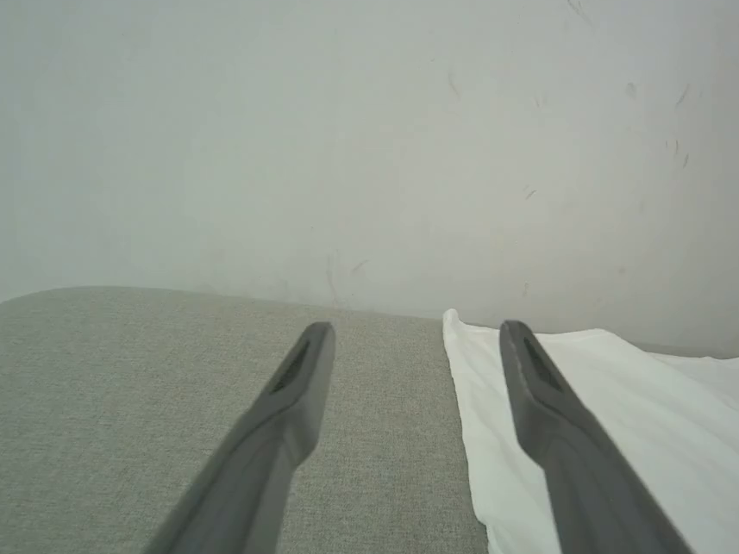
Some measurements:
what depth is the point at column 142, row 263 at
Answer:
The camera is separated from the point at column 142, row 263 by 58.1 cm.
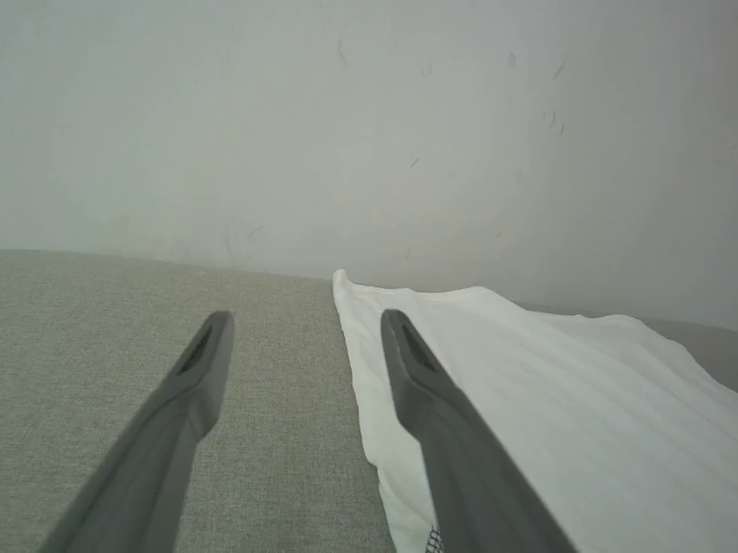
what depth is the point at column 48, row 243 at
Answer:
The camera is separated from the point at column 48, row 243 by 46.7 cm.
